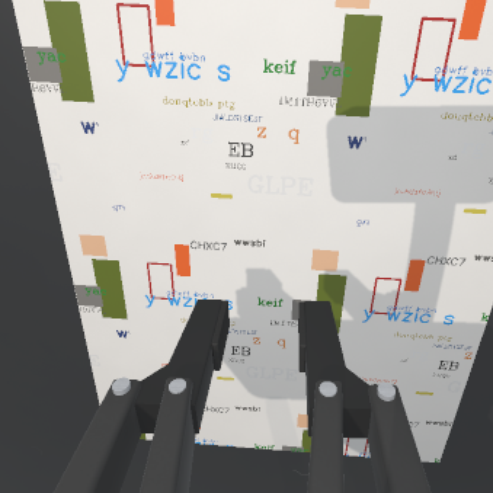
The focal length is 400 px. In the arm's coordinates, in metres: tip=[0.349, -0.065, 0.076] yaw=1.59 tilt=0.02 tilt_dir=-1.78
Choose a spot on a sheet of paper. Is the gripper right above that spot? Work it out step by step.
Sheet of paper: at (297, 149)
Spot straight below the gripper: (272, 248)
Error right in the image ≈ 0.012 m
Error up in the image ≈ 0.048 m
Image right, in the arm's axes = (cos(yaw), sin(yaw)) = (cos(1.59), sin(1.59)) = (-0.019, 1.000)
Image up, in the arm's axes = (-sin(yaw), cos(yaw)) = (-1.000, -0.019)
Move = error right * image right + error up * image up = 0.012 * (-0.019, 1.000) + 0.048 * (-1.000, -0.019) = (-0.048, 0.011) m
Goal = tip + move = (0.349, -0.065) + (-0.048, 0.011) = (0.301, -0.054) m
Length of the move = sqrt((-0.048)^2 + 0.011^2) = 0.049 m
Lined up (within 0.02 m)? 0.049 >= 0.02, so no
